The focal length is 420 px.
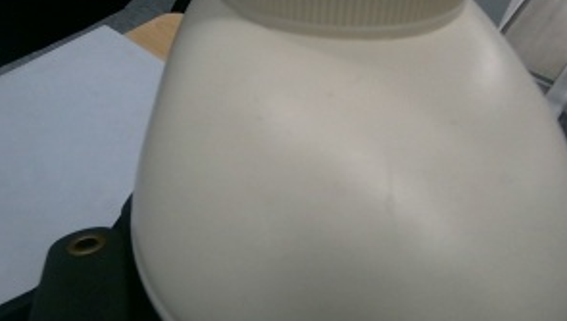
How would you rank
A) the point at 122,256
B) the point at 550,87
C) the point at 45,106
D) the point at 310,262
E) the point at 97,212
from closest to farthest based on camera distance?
1. the point at 310,262
2. the point at 122,256
3. the point at 97,212
4. the point at 45,106
5. the point at 550,87

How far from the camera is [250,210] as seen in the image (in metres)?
0.060

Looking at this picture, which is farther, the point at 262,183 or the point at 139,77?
the point at 139,77

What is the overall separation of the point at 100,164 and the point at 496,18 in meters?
1.460

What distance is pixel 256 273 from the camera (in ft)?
0.195

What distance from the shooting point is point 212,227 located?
0.204ft

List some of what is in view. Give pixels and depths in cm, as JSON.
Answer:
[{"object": "bottle", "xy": [356, 177], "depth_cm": 5.9}]

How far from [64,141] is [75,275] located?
11.62 inches

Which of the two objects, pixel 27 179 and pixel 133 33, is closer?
pixel 27 179

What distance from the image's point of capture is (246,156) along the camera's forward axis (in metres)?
0.062

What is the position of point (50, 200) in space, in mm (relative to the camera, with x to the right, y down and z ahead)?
(-165, 29, 297)

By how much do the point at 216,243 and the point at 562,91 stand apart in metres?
1.544

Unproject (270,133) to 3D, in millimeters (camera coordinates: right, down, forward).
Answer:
(-2, -4, 62)

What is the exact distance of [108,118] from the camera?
35.0 cm

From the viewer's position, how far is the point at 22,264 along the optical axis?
0.267 metres

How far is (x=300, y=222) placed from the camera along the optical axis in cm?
5.9

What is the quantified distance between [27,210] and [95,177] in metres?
0.048

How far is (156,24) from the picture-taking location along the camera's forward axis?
1.534 feet
